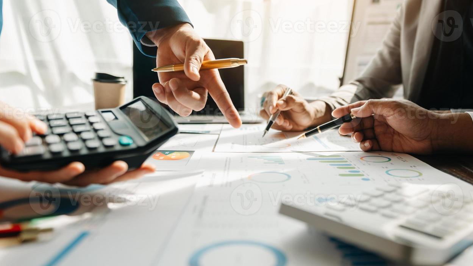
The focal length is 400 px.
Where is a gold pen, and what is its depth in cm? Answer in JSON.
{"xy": [205, 65], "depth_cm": 59.7}
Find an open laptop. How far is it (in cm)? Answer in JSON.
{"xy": [210, 107], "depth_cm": 92.0}
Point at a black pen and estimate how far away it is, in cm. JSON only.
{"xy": [328, 126], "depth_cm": 65.3}
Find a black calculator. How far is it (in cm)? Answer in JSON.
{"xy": [96, 138], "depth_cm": 40.3}
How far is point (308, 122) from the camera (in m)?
0.763
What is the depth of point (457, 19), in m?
0.938
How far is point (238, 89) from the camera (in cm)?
94.5
